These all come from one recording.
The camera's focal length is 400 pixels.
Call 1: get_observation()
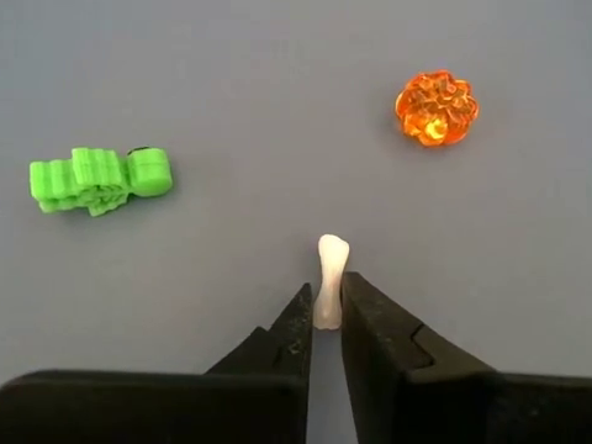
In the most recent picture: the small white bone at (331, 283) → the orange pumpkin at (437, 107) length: 6 cm.
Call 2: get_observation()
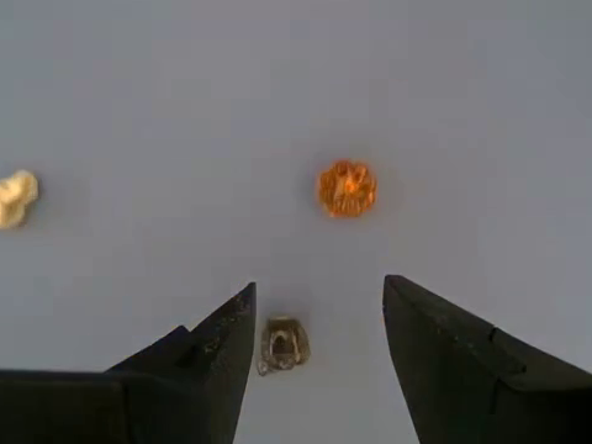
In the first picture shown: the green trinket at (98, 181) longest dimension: 3 cm.
